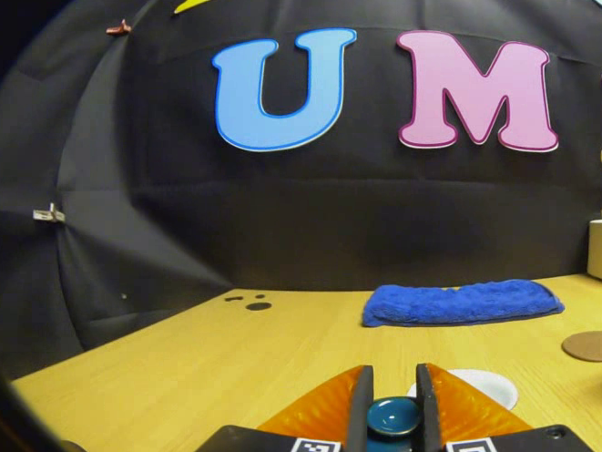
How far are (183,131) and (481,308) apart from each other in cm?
77.0

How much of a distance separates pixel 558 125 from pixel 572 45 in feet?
0.949

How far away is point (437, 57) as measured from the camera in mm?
476

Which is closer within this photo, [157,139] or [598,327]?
[598,327]

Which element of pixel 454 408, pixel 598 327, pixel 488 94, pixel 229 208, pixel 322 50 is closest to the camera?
pixel 454 408

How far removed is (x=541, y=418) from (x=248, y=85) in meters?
0.776

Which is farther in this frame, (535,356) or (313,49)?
(313,49)

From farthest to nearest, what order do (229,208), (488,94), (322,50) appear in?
(229,208), (322,50), (488,94)

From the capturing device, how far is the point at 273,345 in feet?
1.332

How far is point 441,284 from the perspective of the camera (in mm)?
589

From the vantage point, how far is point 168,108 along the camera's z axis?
659 mm

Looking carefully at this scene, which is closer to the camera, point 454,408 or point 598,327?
point 454,408

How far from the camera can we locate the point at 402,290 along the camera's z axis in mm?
583

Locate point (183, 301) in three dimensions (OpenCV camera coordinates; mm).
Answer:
(-345, 225, 758)

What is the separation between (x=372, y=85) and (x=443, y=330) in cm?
54.7

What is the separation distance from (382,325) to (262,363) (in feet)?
0.709

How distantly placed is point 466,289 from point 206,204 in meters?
0.631

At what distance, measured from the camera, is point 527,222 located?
49.6cm

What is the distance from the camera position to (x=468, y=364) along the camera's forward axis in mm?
257

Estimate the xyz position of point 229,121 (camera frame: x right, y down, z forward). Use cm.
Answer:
(-17.7, -26.2, 61.9)

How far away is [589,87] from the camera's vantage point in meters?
0.358

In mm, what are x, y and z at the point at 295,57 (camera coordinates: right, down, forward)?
(-45, -420, 559)

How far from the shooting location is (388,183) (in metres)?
0.573
